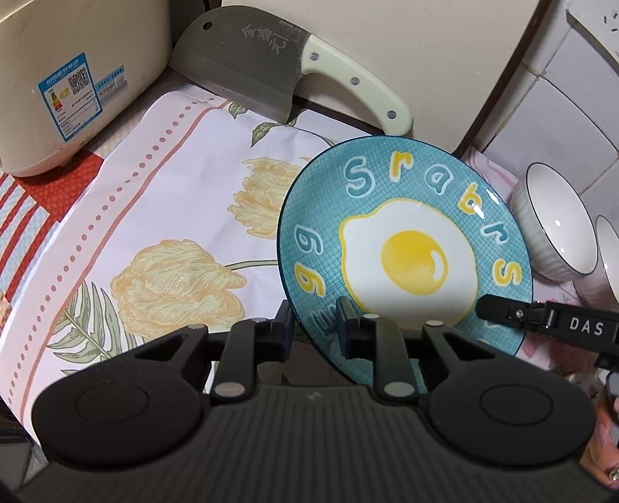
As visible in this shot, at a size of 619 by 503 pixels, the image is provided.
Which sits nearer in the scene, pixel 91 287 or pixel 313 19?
pixel 91 287

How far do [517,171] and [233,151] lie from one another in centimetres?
31.2

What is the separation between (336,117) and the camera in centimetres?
25.7

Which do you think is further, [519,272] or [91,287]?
[519,272]

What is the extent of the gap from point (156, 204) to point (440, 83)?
24.3 cm

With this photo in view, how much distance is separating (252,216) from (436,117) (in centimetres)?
17.6

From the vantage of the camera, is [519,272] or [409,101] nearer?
[519,272]

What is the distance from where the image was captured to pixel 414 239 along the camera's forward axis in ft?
0.687

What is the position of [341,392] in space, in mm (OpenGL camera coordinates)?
(7, -35, -60)

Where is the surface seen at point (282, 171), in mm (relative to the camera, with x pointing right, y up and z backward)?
(-23, 53, -218)

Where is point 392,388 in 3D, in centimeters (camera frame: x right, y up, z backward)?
(1.9, -3.5, -6.0)

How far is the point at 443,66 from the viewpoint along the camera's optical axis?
7.25 inches

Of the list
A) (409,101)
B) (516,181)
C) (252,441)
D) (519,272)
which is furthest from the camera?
(516,181)

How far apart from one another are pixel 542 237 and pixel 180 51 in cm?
37.7

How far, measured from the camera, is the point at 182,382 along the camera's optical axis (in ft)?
0.194

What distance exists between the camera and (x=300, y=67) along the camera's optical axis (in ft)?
0.697

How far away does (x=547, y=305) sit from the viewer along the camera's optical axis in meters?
0.130

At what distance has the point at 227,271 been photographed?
0.180 m

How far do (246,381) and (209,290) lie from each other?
11.9cm

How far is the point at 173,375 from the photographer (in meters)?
0.062

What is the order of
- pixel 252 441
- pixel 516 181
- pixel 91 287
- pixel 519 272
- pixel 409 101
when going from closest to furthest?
pixel 252 441
pixel 91 287
pixel 519 272
pixel 409 101
pixel 516 181

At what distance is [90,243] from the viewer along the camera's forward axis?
16.9 cm

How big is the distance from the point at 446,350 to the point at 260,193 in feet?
0.549
